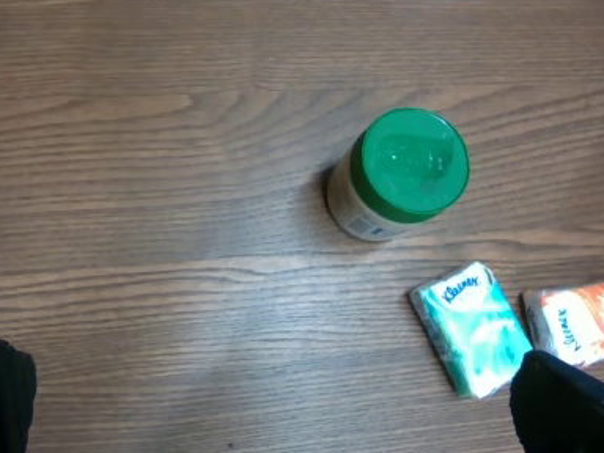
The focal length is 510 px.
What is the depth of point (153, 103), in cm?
37.1
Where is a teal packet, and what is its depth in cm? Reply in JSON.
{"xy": [480, 340], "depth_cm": 32.4}
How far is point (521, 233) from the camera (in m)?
0.380
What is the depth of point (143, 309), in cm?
33.0
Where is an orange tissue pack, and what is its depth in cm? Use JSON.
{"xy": [589, 321], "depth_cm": 33.4}
